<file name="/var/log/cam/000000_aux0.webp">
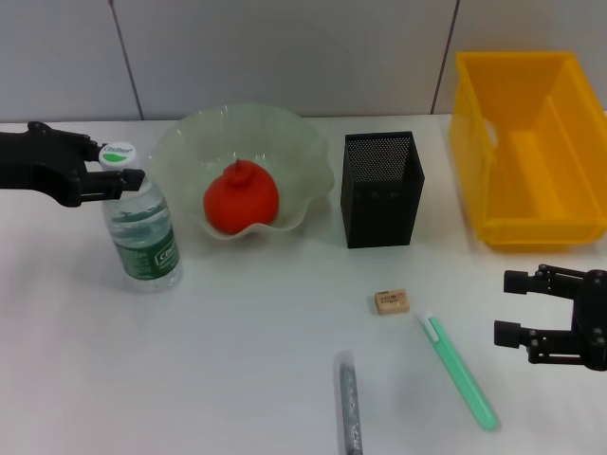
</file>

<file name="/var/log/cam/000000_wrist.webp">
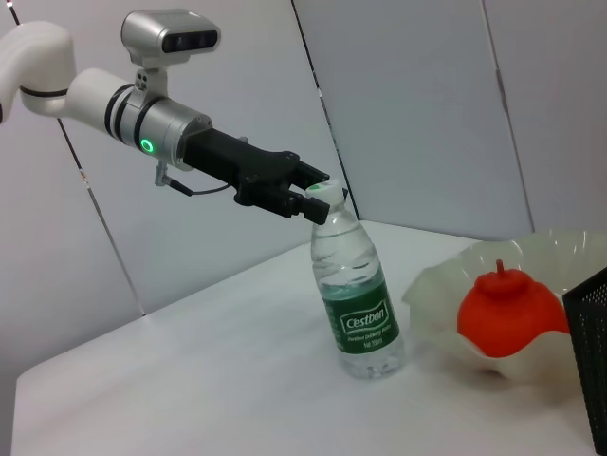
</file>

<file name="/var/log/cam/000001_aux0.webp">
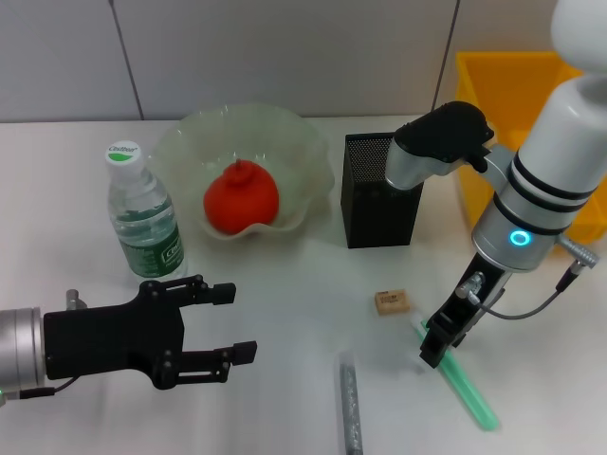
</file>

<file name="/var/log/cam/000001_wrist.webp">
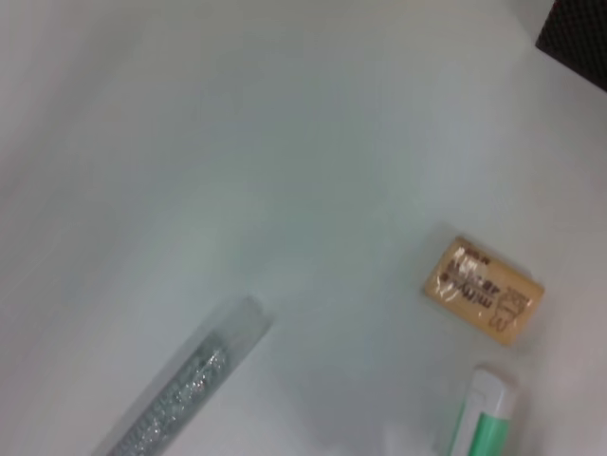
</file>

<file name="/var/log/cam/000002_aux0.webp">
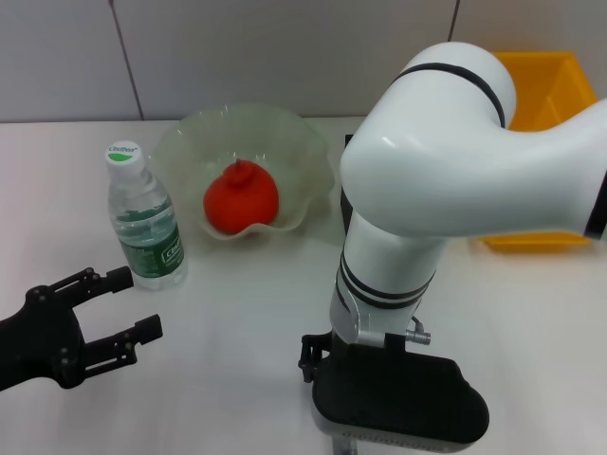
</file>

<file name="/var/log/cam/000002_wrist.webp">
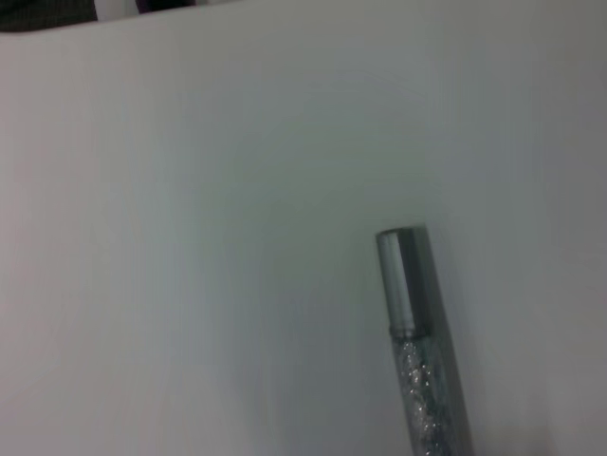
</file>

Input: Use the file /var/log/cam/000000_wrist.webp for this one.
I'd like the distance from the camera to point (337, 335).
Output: About 52.6cm.
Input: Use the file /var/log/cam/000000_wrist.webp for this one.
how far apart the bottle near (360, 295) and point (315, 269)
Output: About 5.2cm.
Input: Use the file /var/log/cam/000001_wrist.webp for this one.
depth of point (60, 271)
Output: About 22.4cm.
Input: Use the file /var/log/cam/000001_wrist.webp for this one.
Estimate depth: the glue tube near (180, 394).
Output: About 20.3cm.
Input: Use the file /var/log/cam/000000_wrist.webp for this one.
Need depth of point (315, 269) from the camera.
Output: About 52.0cm.
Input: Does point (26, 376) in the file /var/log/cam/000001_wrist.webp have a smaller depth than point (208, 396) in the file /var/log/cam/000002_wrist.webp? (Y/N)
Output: N.
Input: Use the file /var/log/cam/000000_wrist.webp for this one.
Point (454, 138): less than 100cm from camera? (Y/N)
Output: Y.
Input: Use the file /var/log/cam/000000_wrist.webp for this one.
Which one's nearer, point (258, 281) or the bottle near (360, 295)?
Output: The bottle near (360, 295).
